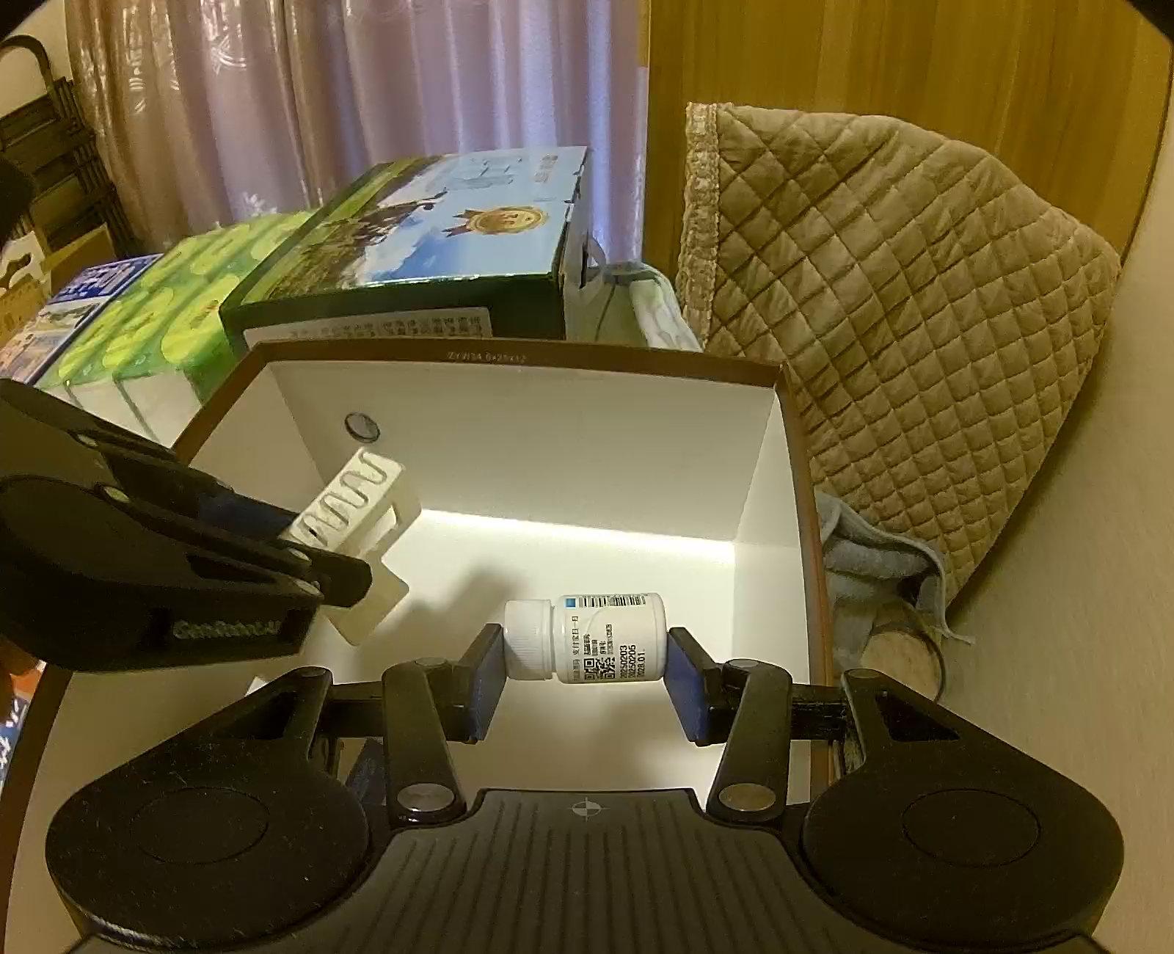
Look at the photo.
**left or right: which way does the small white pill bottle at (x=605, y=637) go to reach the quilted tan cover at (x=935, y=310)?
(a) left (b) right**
(b)

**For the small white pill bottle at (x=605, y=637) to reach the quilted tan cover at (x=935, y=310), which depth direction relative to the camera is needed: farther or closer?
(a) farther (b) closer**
(a)

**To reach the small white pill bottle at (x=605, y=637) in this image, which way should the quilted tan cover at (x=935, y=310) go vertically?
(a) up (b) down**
(b)

